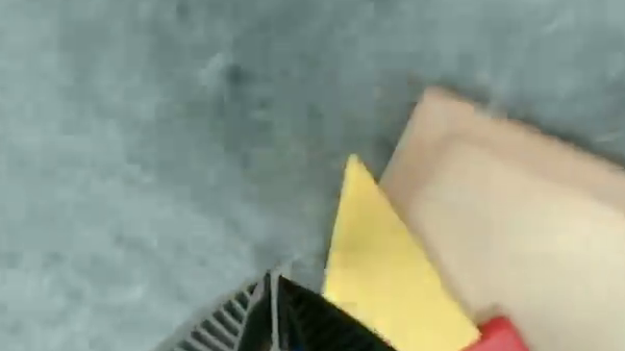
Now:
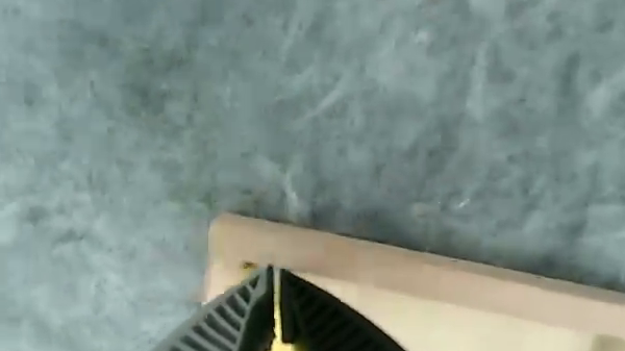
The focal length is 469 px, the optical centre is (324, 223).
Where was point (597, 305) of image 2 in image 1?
out of view
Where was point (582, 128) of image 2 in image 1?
out of view
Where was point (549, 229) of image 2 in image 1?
out of view
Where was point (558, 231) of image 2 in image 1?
out of view
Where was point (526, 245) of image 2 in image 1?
out of view
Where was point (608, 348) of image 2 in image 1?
out of view
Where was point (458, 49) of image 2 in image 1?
out of view
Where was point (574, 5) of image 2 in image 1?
out of view
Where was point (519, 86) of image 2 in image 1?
out of view
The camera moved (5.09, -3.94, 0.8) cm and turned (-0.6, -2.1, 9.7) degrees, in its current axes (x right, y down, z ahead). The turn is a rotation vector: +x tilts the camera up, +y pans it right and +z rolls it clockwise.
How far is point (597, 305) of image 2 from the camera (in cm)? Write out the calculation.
Match in image 1: out of view, so can't triangulate
Depth ≈ 12.2 cm
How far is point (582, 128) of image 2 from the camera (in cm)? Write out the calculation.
Match in image 1: out of view, so can't triangulate
Depth ≈ 11.1 cm
